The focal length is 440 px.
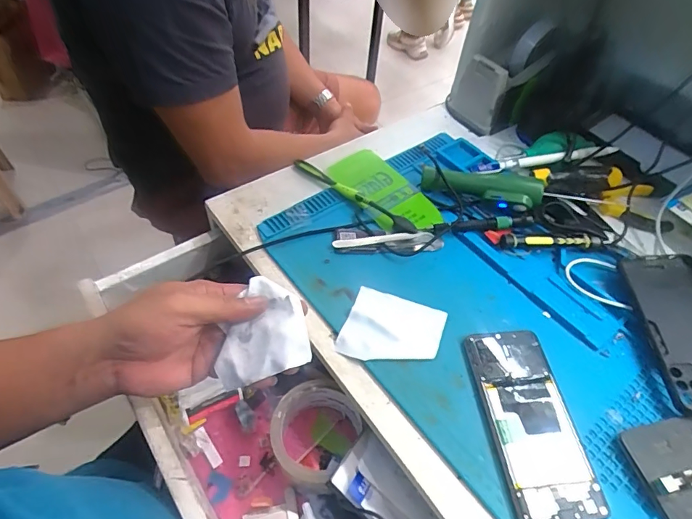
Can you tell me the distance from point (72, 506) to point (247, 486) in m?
0.181

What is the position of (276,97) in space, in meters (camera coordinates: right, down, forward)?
(-0.118, -0.273, 0.740)

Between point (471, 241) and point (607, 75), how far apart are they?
13.20 inches

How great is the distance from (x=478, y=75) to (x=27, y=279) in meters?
1.521

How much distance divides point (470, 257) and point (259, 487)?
0.319 m

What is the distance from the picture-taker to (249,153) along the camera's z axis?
66.6 cm

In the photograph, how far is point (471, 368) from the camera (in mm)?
395

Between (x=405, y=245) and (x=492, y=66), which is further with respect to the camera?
(x=492, y=66)

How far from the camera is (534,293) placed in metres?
0.448

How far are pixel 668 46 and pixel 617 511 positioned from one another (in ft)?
1.816

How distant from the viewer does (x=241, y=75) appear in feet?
2.186

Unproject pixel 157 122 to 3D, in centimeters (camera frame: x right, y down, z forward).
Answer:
(-26.7, -19.5, 62.2)

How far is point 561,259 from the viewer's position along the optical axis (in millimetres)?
479

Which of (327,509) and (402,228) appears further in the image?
(402,228)

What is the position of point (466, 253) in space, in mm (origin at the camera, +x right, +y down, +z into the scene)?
(132, -7, 482)

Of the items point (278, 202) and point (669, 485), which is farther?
point (278, 202)

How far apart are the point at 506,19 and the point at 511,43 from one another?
43mm

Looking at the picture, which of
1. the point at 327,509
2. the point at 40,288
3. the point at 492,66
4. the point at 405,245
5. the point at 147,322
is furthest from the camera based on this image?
the point at 40,288

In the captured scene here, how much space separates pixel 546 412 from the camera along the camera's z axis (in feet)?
1.213

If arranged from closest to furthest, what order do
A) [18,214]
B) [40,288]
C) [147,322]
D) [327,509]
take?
[147,322], [327,509], [40,288], [18,214]

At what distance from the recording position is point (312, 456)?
0.444 metres

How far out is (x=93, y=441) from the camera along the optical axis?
531 mm

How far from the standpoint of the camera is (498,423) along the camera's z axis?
36.5 centimetres
